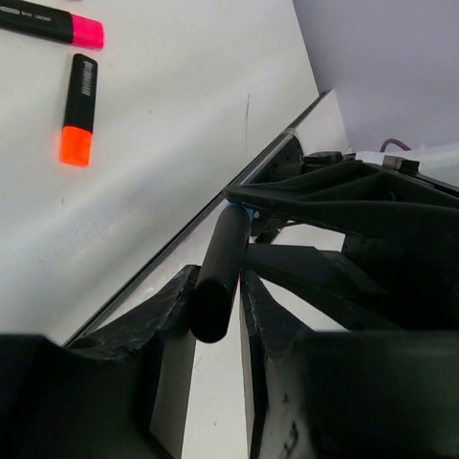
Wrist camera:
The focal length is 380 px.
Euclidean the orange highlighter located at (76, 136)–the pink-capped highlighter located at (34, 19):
10.0 cm
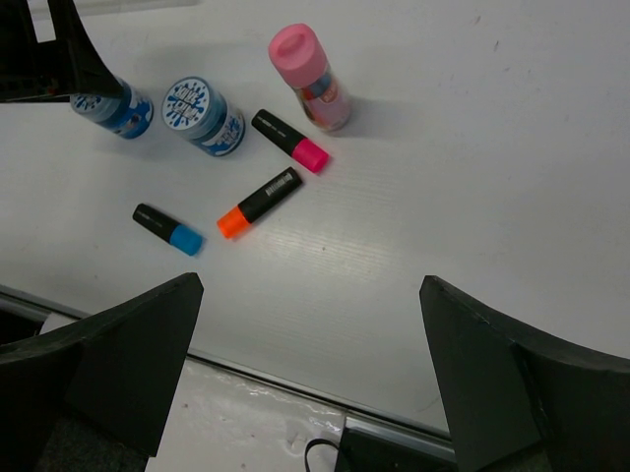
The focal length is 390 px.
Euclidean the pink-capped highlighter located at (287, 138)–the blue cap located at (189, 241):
16.0 cm
